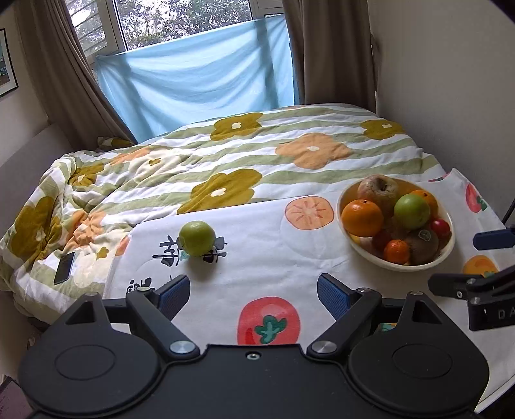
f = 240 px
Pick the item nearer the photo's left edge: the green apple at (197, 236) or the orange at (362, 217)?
the green apple
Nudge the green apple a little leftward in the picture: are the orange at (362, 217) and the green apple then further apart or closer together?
further apart
